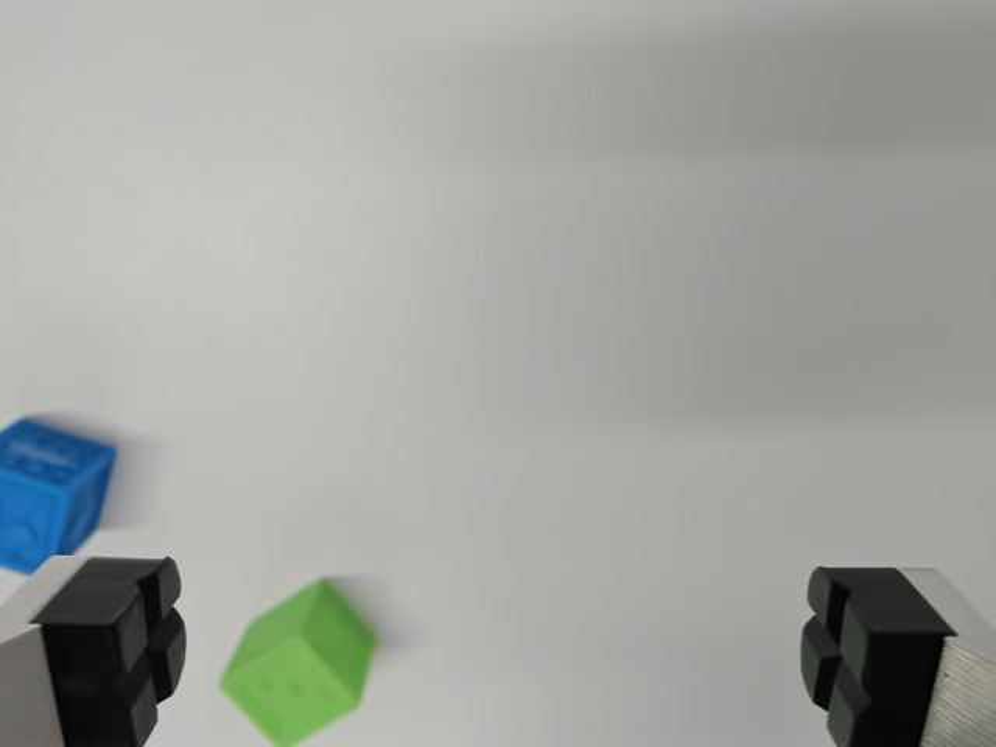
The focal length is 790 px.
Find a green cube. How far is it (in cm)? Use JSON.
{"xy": [301, 660], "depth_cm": 41.2}
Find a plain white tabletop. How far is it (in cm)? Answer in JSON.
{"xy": [545, 312], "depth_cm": 40.9}
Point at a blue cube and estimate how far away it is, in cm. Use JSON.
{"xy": [50, 492], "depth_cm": 38.5}
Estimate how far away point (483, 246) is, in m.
0.399
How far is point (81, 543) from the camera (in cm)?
43.1
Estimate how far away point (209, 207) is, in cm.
39.3
